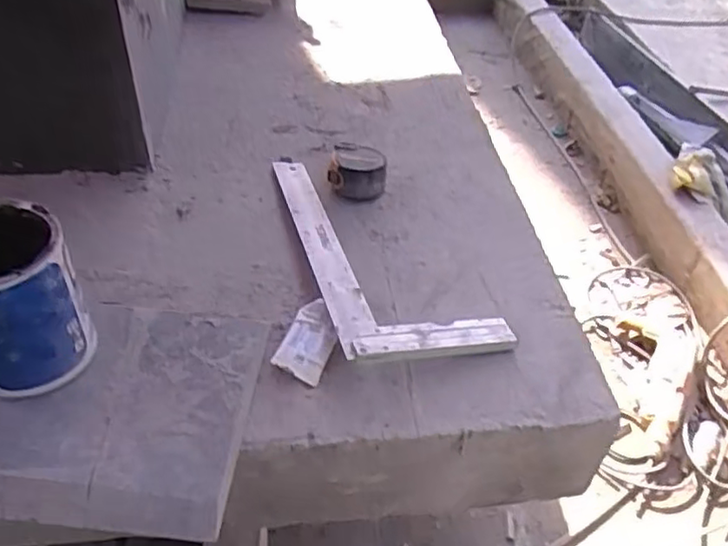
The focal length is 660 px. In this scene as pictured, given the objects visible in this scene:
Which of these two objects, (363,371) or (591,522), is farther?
(591,522)

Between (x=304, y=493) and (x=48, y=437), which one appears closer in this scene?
(x=48, y=437)

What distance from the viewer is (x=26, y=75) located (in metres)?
0.71

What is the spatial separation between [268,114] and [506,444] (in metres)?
0.58

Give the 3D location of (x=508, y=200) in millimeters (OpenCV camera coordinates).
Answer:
(172, -85, 782)

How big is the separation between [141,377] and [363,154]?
0.38m

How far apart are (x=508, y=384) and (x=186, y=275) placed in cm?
33.8

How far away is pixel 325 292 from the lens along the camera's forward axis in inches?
25.09

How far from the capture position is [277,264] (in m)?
0.69

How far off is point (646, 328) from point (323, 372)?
123.8 centimetres

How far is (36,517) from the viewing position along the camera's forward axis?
47.3 centimetres

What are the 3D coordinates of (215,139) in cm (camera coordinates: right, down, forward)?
(-19.5, -17.6, 88.0)

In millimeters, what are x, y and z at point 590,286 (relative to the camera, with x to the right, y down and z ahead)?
(610, 37, 1767)

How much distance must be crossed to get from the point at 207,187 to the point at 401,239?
239 mm

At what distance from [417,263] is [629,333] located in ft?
3.56

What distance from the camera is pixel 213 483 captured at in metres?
0.48

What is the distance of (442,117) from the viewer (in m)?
0.93

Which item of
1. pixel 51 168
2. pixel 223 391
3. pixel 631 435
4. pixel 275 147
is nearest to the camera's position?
pixel 223 391

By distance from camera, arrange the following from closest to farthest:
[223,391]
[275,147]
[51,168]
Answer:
[223,391]
[51,168]
[275,147]

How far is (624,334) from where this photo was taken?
5.277 ft

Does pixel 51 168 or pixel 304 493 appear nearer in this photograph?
pixel 304 493

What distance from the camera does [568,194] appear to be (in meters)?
2.07

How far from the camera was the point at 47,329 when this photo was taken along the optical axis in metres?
0.50
